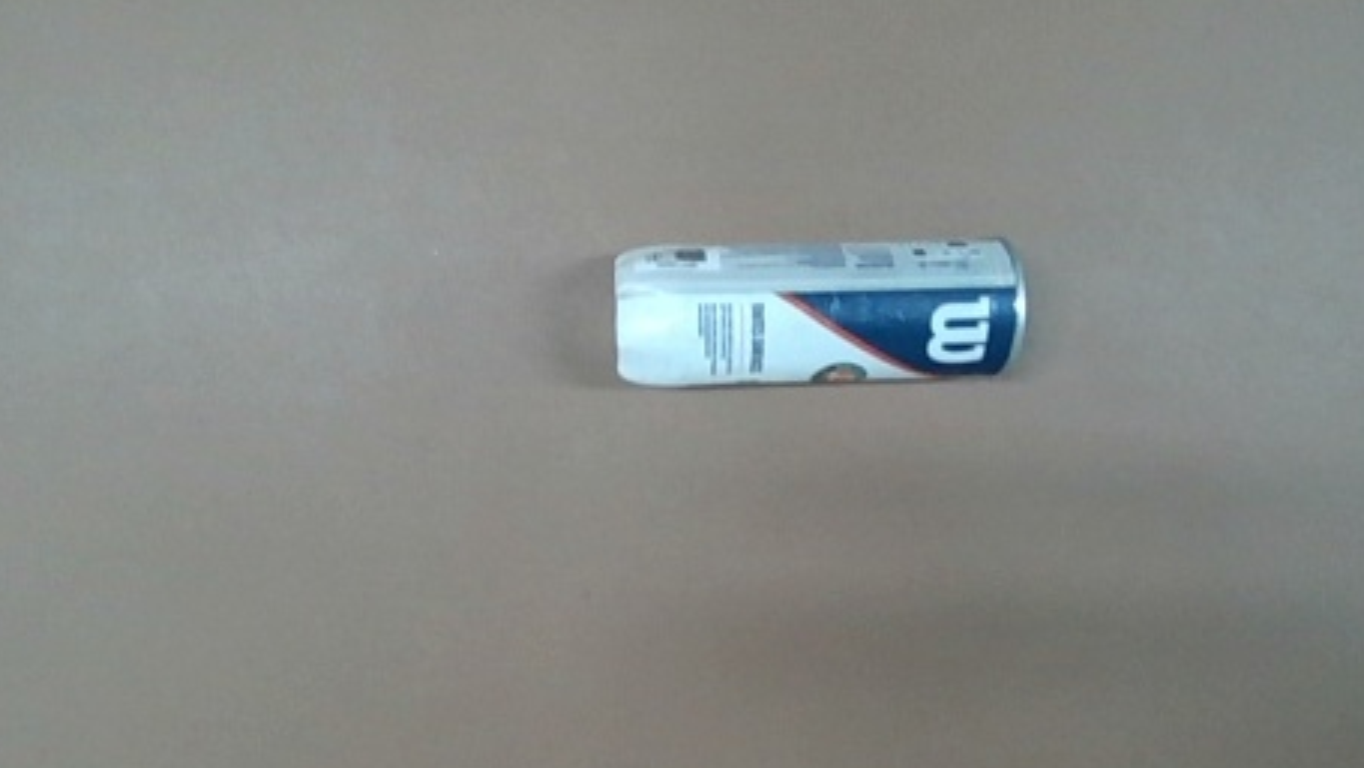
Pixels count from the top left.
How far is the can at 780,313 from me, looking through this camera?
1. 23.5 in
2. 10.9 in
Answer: 1
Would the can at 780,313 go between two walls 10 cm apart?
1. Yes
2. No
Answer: 1
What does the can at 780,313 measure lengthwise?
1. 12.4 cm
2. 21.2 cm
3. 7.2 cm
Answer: 2
